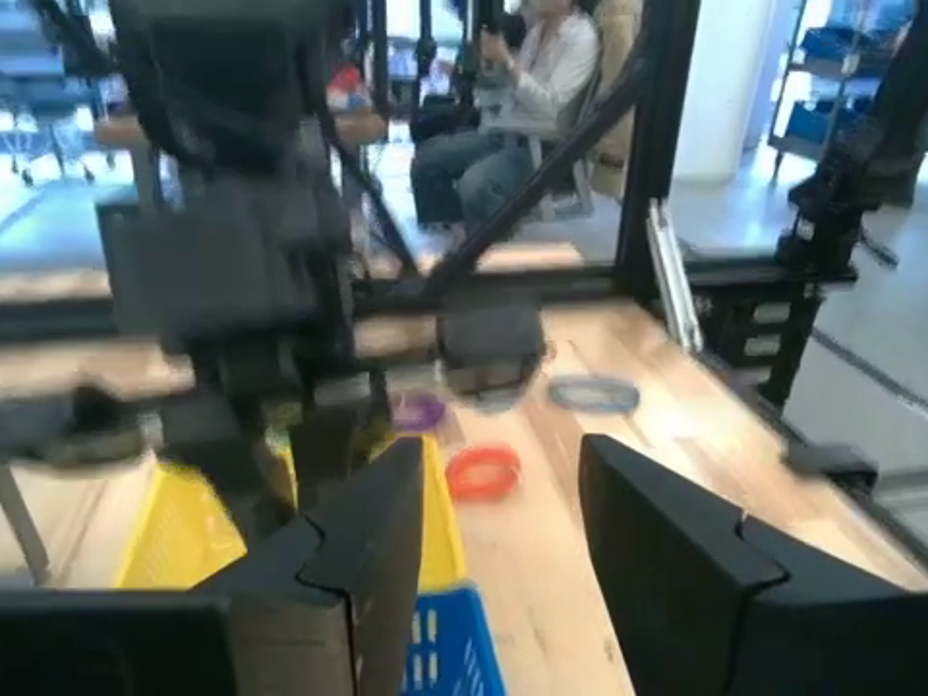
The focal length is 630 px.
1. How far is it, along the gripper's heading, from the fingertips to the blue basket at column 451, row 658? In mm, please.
Something like 116 mm.
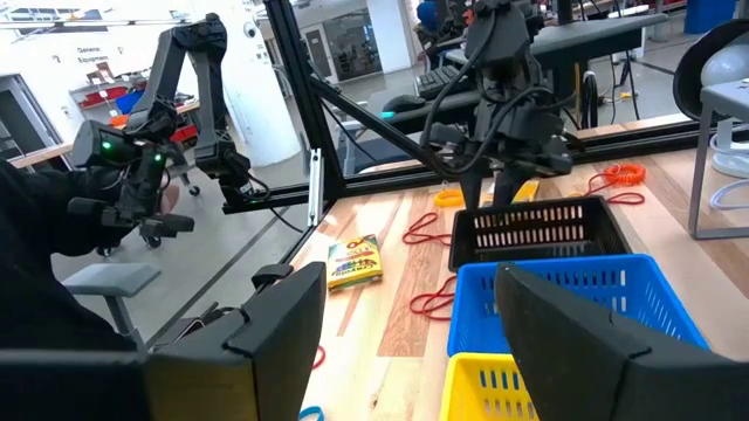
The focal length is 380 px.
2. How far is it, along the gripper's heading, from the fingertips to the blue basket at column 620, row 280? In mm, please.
Something like 181 mm.
